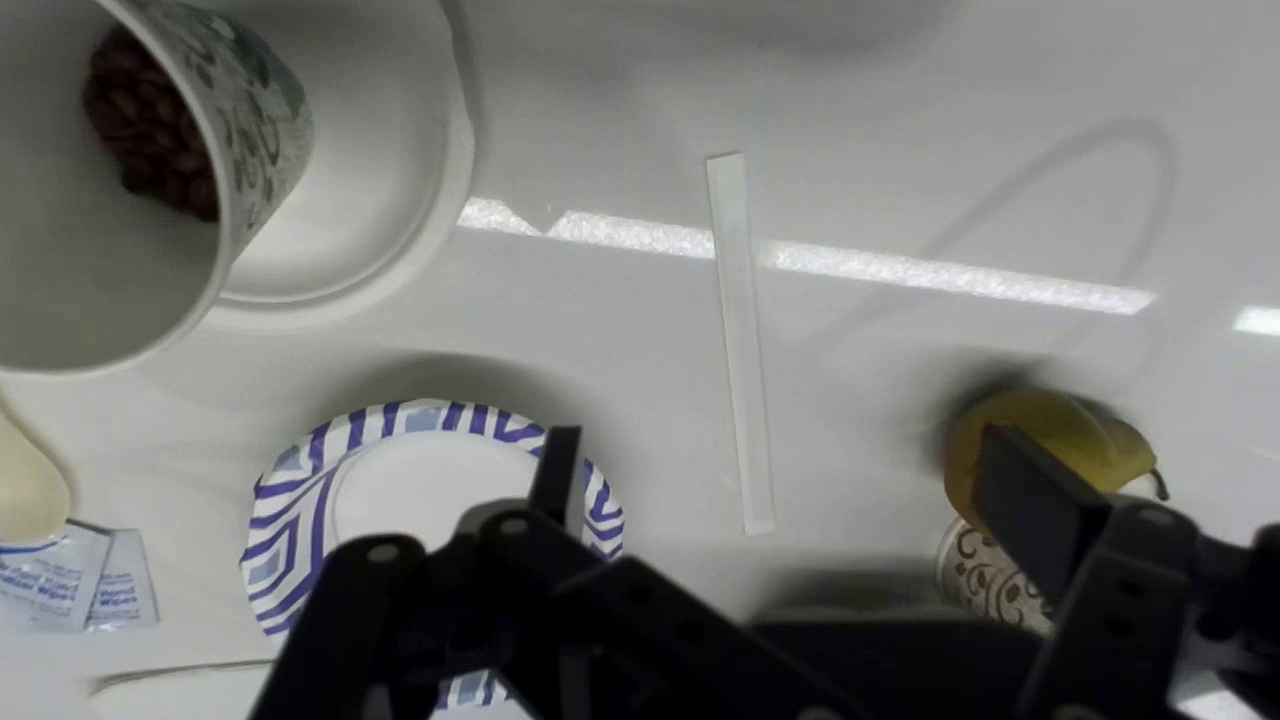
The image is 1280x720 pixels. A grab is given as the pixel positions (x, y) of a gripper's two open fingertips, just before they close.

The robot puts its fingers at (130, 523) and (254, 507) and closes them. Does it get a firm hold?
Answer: No

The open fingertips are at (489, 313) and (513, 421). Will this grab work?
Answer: No

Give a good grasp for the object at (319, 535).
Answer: [[293, 392], [379, 468]]

